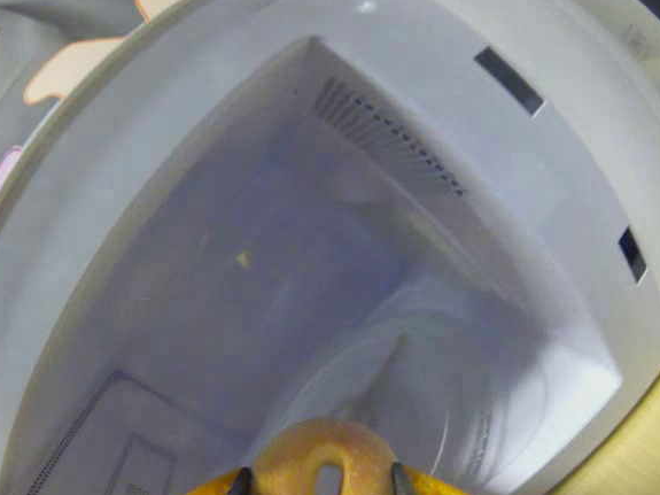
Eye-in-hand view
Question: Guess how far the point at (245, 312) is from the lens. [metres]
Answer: 0.320 metres

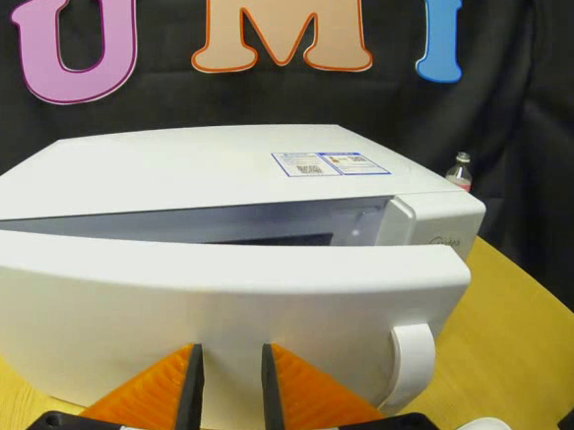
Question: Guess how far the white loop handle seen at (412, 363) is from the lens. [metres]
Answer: 0.126 metres

